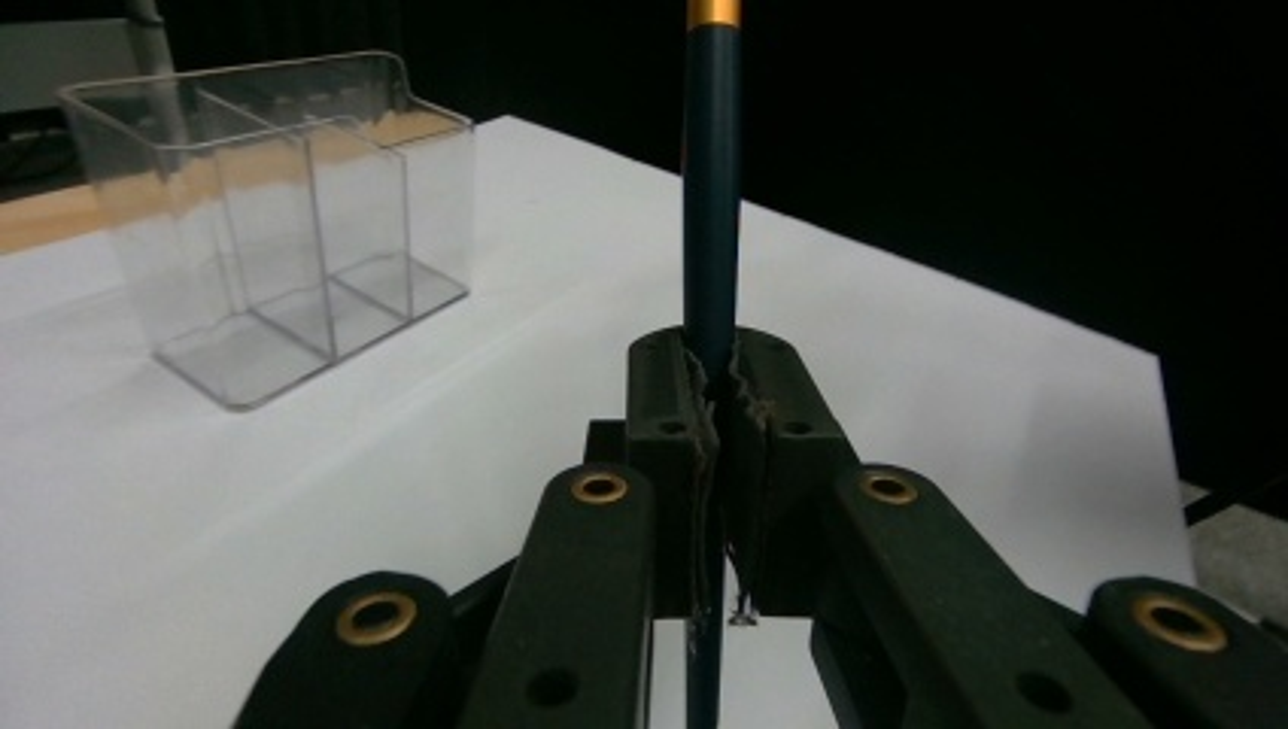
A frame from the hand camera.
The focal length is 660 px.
Q1. Which way, left or right, should the handle be dragged across the image to reach the organizer near <274, 214>?
1. left 2. right
A1. 1. left

Q2. Using the organizer near <274, 214> as the baseline, is the handle closer to the camera or farther from it?
1. closer 2. farther
A2. 1. closer

Q3. I'm curious, is the organizer near <274, 214> narrower than 30 centimetres?
1. No 2. Yes
A3. 2. Yes

